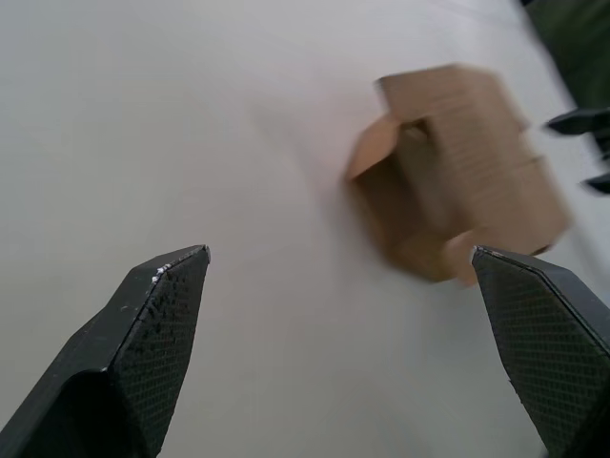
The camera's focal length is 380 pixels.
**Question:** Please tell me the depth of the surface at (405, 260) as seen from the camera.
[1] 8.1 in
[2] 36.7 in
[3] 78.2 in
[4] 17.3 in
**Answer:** [1]

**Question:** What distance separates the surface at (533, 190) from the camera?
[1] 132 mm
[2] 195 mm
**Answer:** [2]

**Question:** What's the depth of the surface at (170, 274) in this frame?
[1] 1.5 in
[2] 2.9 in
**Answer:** [2]

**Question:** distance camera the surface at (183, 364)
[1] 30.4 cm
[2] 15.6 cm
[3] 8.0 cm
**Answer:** [3]

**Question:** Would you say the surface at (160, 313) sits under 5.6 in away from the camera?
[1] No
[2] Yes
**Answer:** [2]

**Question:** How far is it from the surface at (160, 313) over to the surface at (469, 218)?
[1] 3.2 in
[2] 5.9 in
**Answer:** [2]

